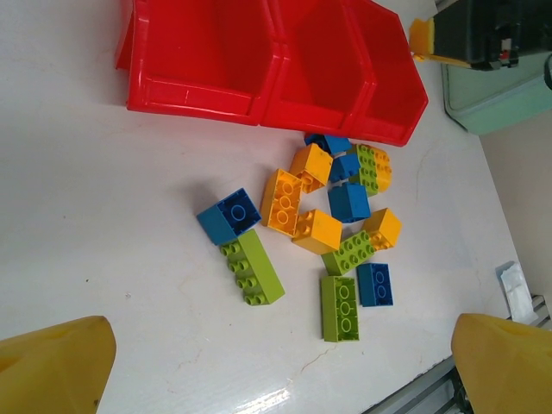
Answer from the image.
Operator: What's farther from the viewpoint: the blue lego located at (235, 215) or the blue square brick located at (349, 206)?
[A] the blue square brick [B] the blue lego
Robot: [A]
Operator: What is the true length of the lime long brick located at (250, 263), not its size in pixels?
[A] 6.0 centimeters [B] 3.6 centimeters
Robot: [A]
Operator: need width of the blue lego located at (235, 215)
[A] 3.0 centimeters [B] 5.2 centimeters
Robot: [A]
Operator: How long is the blue lego located at (235, 215) in actual size?
[A] 4.7 centimeters [B] 2.3 centimeters
Robot: [A]
